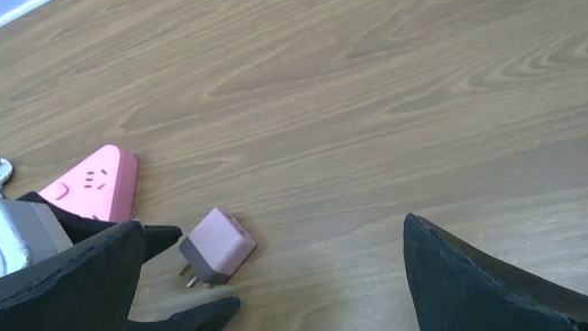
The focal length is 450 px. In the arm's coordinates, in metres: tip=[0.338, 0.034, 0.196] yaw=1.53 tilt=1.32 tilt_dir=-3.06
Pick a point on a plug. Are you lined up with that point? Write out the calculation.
Plug: at (218, 246)
Spot straight below the gripper: (399, 295)
Error right in the image ~ -0.121 m
Error up in the image ~ 0.041 m
Image right, in the arm's axes = (cos(yaw), sin(yaw)) = (cos(1.53), sin(1.53)) = (0.041, 0.999)
Image up, in the arm's axes = (-sin(yaw), cos(yaw)) = (-0.999, 0.041)
Move = error right * image right + error up * image up = -0.121 * (0.041, 0.999) + 0.041 * (-0.999, 0.041) = (-0.046, -0.119) m
Target = tip + move = (0.338, 0.034) + (-0.046, -0.119) = (0.292, -0.085) m
Distance to move = sqrt((-0.046)**2 + (-0.119)**2) = 0.128 m
Lined up (within 0.02 m)? 0.128 >= 0.02, so no
